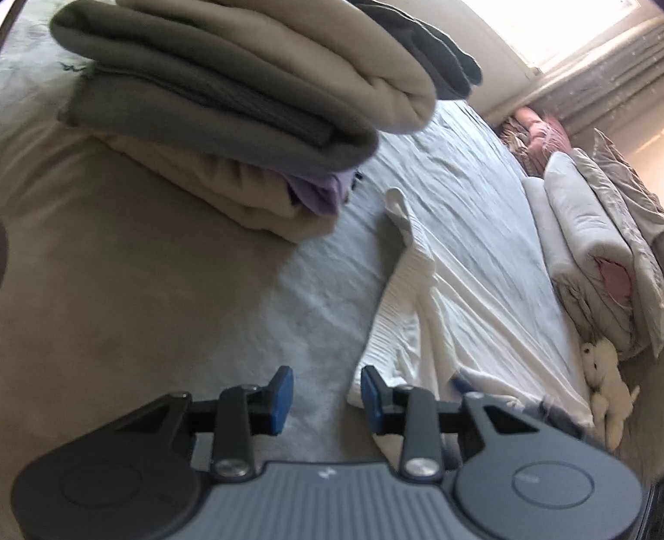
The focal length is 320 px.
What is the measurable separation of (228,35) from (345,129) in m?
0.07

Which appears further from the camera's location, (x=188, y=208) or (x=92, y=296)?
(x=188, y=208)

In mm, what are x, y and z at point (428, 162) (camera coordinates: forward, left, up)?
(475, -150, 170)

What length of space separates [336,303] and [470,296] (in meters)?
0.21

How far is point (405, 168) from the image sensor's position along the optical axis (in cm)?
41.0

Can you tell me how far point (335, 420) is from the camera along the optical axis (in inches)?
7.11

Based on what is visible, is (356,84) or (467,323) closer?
(356,84)

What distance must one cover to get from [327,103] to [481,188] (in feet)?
1.91

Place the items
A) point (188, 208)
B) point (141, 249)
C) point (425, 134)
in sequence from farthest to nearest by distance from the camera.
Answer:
1. point (425, 134)
2. point (188, 208)
3. point (141, 249)

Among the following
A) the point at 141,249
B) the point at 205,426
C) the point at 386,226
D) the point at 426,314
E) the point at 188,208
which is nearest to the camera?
the point at 205,426

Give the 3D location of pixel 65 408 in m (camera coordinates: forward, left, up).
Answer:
(0.097, 0.119, -0.059)

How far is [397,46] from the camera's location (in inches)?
5.36

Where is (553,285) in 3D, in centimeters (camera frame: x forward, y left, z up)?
(67.9, -55.7, -2.8)

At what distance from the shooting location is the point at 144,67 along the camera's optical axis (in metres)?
0.11

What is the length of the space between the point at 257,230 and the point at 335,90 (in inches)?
4.24

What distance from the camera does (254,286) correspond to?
0.19m

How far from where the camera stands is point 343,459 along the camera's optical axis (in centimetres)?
17.0

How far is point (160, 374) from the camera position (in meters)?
0.13

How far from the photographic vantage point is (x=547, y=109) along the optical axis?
1694 mm

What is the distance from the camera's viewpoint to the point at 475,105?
1977 millimetres

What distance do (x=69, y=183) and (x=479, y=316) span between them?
0.41m

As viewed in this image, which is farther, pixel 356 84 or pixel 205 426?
pixel 356 84

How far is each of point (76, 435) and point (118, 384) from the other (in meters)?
0.03
